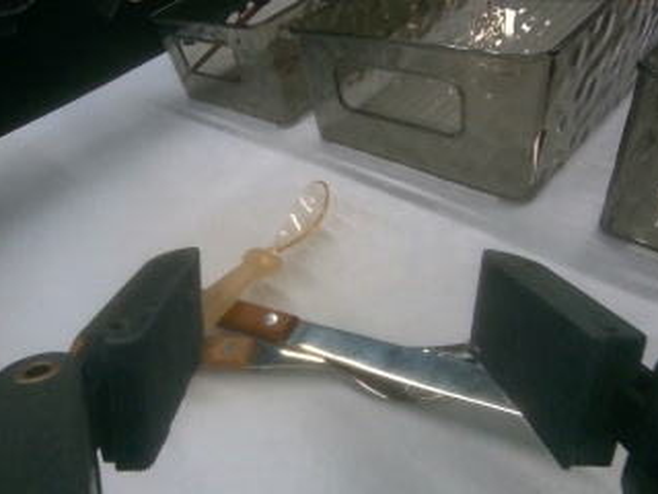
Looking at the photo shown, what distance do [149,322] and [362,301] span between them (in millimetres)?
148

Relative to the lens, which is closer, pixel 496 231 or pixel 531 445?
pixel 531 445

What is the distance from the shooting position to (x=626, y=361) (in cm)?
6.9

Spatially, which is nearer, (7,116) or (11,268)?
(11,268)

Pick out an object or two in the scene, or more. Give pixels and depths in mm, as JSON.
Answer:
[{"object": "amber plastic spoon", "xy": [295, 225], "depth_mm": 256}, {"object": "wooden-handled knife", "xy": [377, 361], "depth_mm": 173}]

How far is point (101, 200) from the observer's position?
31.9 centimetres

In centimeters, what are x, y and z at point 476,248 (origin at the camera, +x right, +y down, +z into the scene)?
(6.9, 0.0, 21.8)

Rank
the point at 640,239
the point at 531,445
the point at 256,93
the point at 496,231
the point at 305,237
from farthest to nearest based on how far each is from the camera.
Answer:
the point at 256,93 > the point at 305,237 > the point at 496,231 > the point at 640,239 > the point at 531,445

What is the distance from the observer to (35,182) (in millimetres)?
362

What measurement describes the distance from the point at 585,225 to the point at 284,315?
0.472ft

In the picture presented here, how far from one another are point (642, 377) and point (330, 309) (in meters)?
0.146

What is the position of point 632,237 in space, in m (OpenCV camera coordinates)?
(0.127, -0.004, 0.196)

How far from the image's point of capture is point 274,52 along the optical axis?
0.298 meters

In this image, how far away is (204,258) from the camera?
0.827 ft

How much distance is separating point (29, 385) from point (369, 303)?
160 millimetres

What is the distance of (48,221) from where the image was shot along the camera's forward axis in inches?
12.37

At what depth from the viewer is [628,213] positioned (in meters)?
0.190

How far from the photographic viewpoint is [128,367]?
0.063 metres
